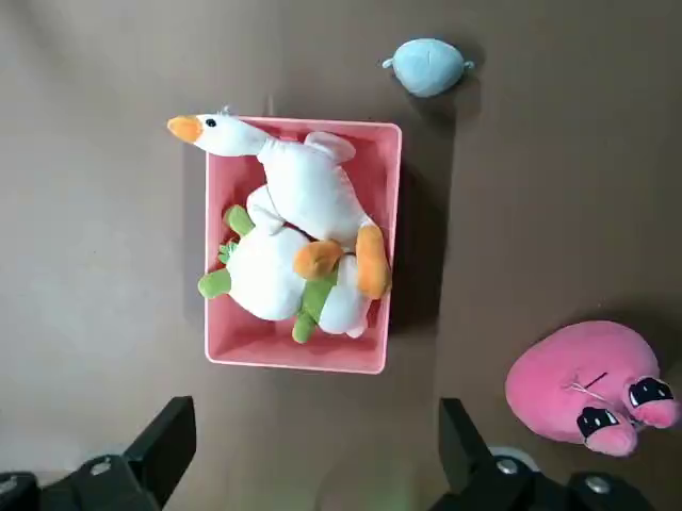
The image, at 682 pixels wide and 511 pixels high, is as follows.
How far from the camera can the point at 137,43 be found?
0.595m

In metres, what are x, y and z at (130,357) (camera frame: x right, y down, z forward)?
(-0.343, 0.162, 0.664)

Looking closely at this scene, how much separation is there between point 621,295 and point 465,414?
61.5 cm

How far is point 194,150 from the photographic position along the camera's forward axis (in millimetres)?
612

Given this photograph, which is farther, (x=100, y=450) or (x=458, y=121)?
(x=100, y=450)

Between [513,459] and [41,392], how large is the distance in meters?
0.816

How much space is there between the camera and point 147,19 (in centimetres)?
58.9

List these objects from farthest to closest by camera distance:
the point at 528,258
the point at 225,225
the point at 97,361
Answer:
the point at 97,361 > the point at 528,258 > the point at 225,225

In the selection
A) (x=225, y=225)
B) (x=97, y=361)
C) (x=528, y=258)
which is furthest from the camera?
(x=97, y=361)

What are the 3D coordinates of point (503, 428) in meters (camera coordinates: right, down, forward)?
(0.254, 0.270, 0.646)

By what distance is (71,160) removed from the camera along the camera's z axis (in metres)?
0.624

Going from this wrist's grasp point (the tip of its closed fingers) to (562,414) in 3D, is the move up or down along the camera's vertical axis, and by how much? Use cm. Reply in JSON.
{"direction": "down", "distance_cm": 14.2}

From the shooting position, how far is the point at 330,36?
57.9cm

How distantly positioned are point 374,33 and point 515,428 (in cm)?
63.0

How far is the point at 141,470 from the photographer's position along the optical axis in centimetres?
10.5

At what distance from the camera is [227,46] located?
588 mm

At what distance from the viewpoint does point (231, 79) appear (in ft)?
1.950

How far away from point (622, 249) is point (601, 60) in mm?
268

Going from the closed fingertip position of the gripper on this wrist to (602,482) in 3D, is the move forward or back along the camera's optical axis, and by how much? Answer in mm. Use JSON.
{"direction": "back", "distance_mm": 67}

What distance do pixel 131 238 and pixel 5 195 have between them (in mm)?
209

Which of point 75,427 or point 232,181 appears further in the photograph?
point 75,427

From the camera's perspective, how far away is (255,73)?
1.942 feet

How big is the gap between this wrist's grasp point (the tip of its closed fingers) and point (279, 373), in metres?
0.523

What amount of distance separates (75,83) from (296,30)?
13.36 inches

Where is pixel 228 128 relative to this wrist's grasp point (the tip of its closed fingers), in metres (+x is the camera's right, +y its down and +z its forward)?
(-0.124, -0.205, 0.323)

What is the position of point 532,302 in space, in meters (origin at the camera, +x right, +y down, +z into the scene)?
(0.285, 0.068, 0.616)

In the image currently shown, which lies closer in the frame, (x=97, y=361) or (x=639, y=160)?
(x=639, y=160)
